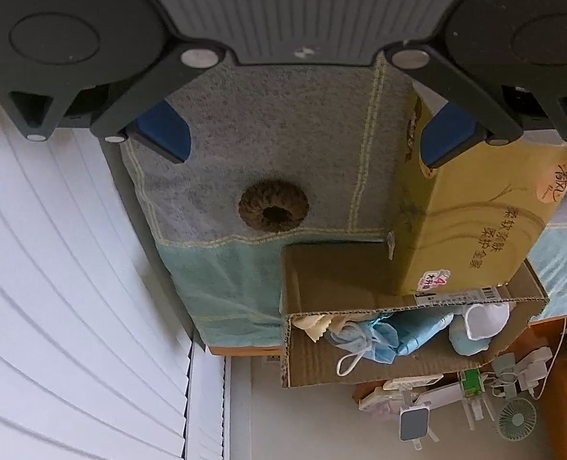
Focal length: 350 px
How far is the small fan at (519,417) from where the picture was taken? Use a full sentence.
The camera is separated from the small fan at (519,417) by 23.2 inches.

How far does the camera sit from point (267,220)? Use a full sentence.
The z-distance from the camera to point (267,220) is 8.9 inches.

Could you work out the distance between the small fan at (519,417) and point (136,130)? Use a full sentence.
In the real scene, the small fan at (519,417) and point (136,130) are separated by 34.4 inches, point to point.

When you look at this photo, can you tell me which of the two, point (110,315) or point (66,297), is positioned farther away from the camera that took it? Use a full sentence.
Of point (110,315) and point (66,297), the camera is farther from point (110,315).

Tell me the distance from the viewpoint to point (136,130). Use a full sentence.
Relative to the camera, point (136,130) sits at a depth of 3.6 inches.

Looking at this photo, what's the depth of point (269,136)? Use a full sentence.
The camera is separated from point (269,136) by 7.7 inches.

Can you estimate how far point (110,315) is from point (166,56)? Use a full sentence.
The direct distance between point (166,56) and point (110,315) works out to 8.2 inches.

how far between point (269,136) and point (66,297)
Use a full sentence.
Measured in 3D, the distance from point (269,136) to point (66,297) is 5.7 inches.

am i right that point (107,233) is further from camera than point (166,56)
yes

